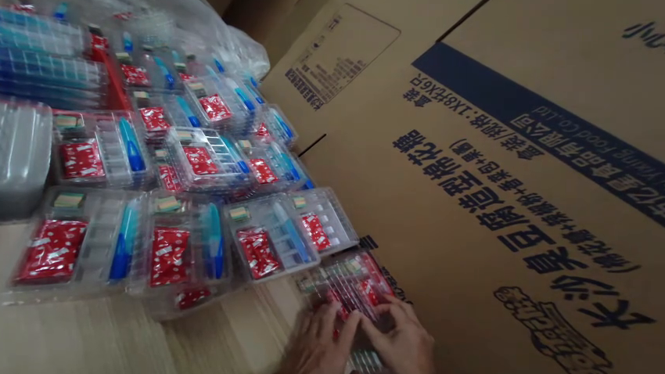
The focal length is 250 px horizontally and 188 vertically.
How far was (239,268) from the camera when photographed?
1.129 feet

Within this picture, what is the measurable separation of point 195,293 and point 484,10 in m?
1.307

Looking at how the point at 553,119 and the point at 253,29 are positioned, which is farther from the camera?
the point at 253,29

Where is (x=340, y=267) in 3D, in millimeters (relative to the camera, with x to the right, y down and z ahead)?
(9, 185, 458)

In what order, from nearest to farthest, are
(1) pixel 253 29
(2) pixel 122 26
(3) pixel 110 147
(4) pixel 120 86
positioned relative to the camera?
(3) pixel 110 147
(4) pixel 120 86
(2) pixel 122 26
(1) pixel 253 29

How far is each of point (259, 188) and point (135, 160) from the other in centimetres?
20.5

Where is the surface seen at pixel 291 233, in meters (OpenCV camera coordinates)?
(-0.063, 0.094, 0.380)

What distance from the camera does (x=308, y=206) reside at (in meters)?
0.458

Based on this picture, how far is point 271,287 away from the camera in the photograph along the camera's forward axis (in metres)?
0.423

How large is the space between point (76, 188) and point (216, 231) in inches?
7.31

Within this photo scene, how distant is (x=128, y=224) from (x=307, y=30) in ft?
2.415

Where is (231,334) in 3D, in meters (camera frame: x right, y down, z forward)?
(-0.136, 0.263, 0.330)

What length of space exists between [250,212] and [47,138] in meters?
0.276

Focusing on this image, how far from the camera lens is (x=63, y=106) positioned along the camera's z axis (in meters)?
0.286

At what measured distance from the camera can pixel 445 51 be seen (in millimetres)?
433

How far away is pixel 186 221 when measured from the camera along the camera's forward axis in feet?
0.980

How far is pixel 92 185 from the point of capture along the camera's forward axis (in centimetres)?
25.8

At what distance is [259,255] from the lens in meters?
0.339

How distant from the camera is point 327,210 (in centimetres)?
47.5

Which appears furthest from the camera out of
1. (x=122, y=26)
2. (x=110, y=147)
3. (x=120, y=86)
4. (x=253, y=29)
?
(x=253, y=29)

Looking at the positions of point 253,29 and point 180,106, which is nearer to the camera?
point 180,106

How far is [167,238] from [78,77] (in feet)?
1.119
